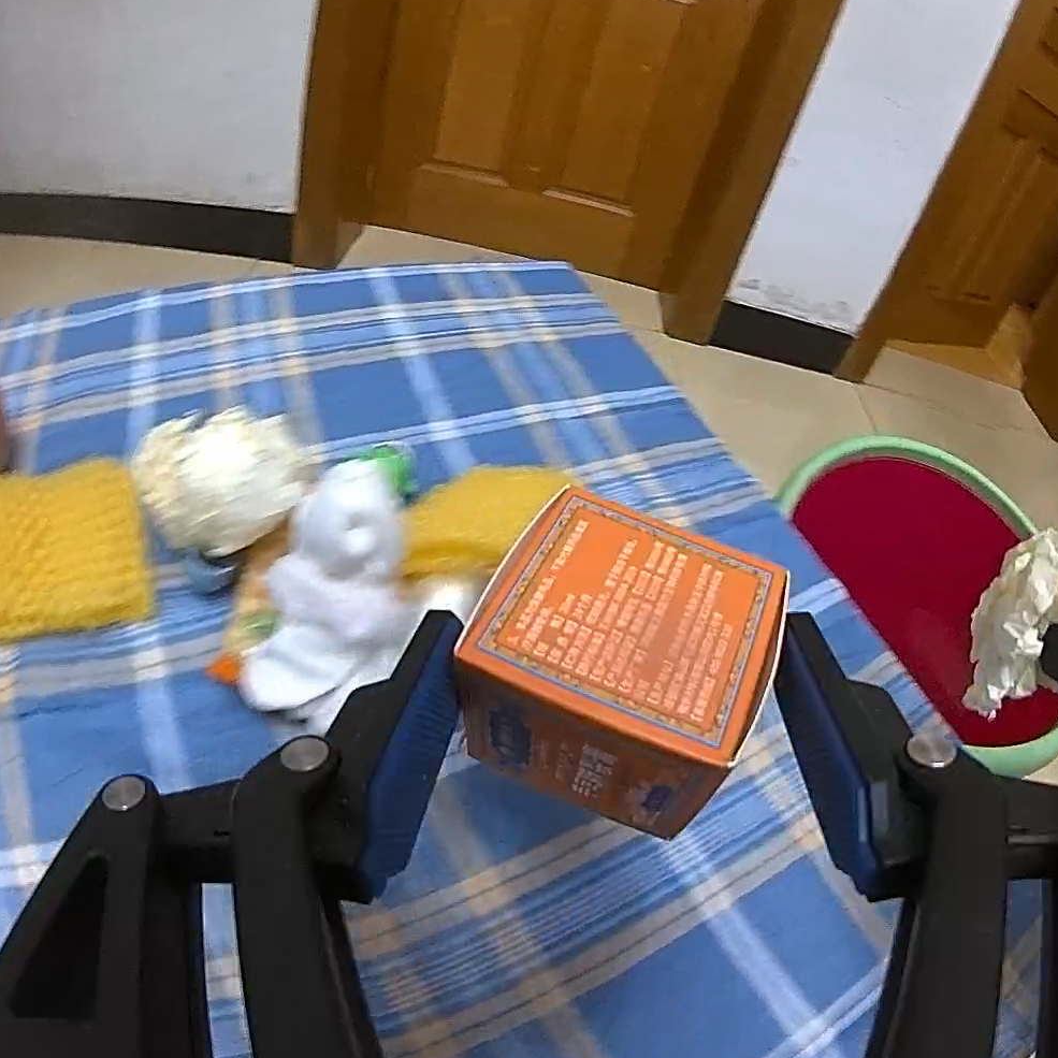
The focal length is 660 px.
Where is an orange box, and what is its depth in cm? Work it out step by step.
Location: (620, 648)
Edges: (480, 603), (755, 717)
Size in the image = √((755 − 480)² + (717 − 603)²) = 298 px
Actual size ≈ 4.7 cm
Distance = focal length × actual size ÷ size in the image = 660 × 4.7 ÷ 298 = 10.4 cm
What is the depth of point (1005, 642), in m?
0.148
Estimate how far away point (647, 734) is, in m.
0.091
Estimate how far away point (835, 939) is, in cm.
17.8
